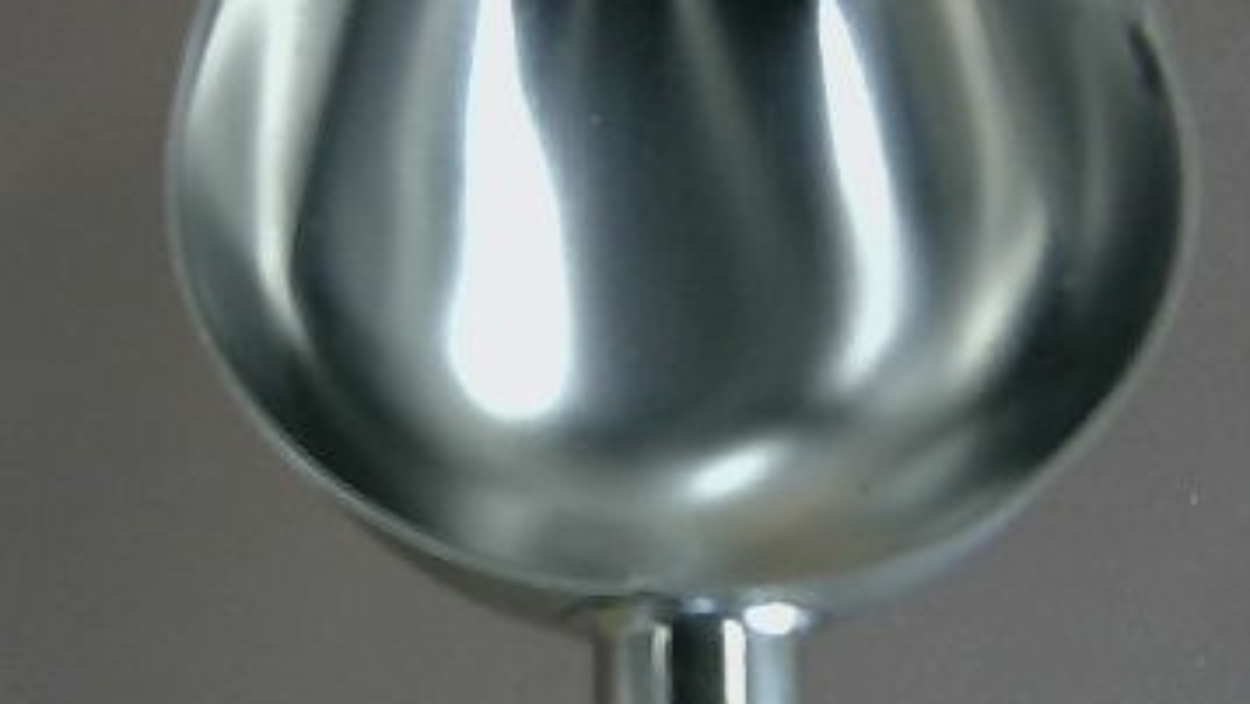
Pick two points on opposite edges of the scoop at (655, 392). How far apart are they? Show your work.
Actual span ≈ 8.0 cm
Edges: (243, 392), (1111, 392)
Span in pixels = 1111 − 243 = 868 px
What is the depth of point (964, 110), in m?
0.14
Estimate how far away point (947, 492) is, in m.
0.14
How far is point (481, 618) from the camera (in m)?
0.30
